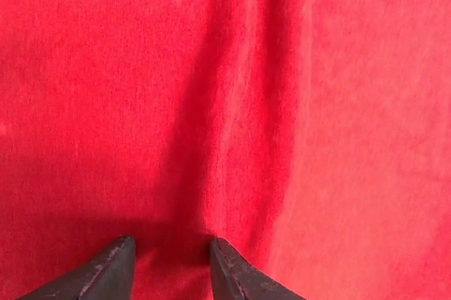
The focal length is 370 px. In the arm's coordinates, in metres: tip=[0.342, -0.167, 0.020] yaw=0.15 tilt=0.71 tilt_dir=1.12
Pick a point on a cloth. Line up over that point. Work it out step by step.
Cloth: pixel (287, 114)
Where the gripper would land: (167, 240)
Offset right in the image: about 0.054 m
Offset up in the image: about 0.048 m
Image right, in the arm's axes = (cos(yaw), sin(yaw)) = (cos(0.15), sin(0.15)) = (0.989, 0.149)
Image up, in the arm's axes = (-sin(yaw), cos(yaw)) = (-0.149, 0.989)
Move = offset right * image right + offset up * image up = 0.054 * (0.989, 0.149) + 0.048 * (-0.149, 0.989) = (0.046, 0.056) m
Target = tip + move = (0.342, -0.167) + (0.046, 0.056) = (0.388, -0.111) m
Distance to move = sqrt(0.046^2 + 0.056^2) = 0.072 m
Already lined up (within 0.02 m)? 0.072 >= 0.02, so no
